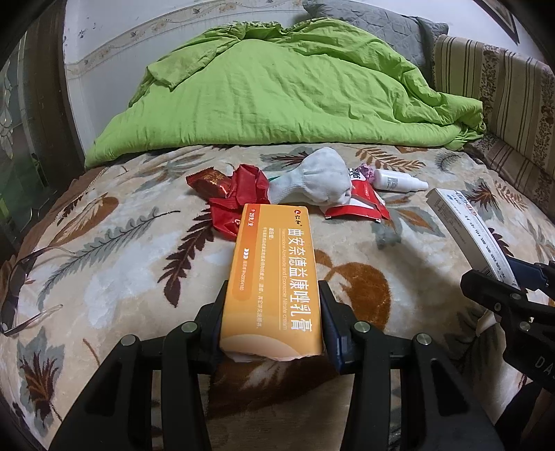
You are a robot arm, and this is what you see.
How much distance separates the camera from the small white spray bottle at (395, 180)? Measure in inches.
Its depth is about 10.3 in.
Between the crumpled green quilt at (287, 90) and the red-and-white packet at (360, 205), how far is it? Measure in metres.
About 0.405 m.
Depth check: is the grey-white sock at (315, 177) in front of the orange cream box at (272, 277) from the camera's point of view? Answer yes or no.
no
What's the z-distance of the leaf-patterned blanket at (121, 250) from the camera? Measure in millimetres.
Close to 195 mm.
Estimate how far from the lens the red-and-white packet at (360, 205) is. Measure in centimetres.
The camera is 22.7 cm from the red-and-white packet at (360, 205).
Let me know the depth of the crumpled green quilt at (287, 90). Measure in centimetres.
45.7 cm or so.
